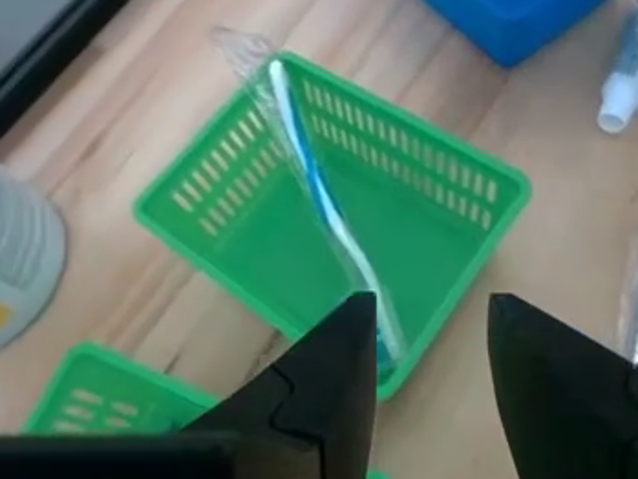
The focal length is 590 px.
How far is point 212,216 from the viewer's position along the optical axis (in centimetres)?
31.7

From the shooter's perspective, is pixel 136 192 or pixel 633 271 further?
pixel 136 192

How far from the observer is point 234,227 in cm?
33.0

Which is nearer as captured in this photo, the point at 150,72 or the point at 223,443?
the point at 223,443

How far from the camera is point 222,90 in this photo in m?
0.379

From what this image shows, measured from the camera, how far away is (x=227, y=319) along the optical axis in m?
0.315

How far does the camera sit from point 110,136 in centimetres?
38.4

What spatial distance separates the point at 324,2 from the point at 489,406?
275mm

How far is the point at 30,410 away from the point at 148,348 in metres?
0.067

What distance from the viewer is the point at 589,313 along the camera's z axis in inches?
10.61

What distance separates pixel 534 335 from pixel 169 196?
0.236 metres

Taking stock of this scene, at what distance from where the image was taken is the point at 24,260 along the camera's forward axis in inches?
12.63

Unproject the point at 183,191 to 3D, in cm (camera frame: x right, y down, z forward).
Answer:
(-6.5, -2.4, 29.7)

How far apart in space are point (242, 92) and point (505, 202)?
5.44 inches

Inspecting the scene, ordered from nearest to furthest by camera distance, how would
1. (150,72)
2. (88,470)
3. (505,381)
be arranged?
(88,470) < (505,381) < (150,72)

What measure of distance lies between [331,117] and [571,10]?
5.77 inches

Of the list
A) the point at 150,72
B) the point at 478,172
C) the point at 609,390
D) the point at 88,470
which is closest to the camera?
the point at 88,470

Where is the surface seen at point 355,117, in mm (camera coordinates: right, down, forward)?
(19, -61, 293)

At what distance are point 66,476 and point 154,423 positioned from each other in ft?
0.849

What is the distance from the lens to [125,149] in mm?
377

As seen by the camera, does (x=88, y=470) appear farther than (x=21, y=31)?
No

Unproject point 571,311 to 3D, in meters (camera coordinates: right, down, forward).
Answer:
(0.120, 0.034, 0.272)

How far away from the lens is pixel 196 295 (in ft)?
1.067
